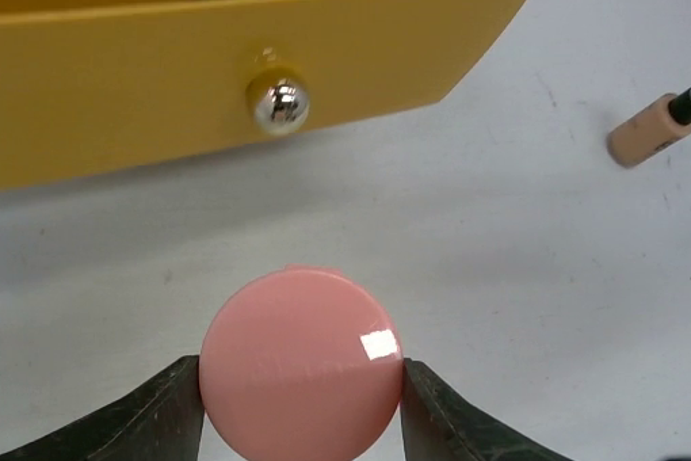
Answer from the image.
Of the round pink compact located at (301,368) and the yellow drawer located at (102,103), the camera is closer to the round pink compact.
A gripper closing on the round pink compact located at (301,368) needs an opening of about 2.1 inches.
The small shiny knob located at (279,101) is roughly 0.9 inches across.
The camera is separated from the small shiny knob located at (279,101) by 7.4 inches.
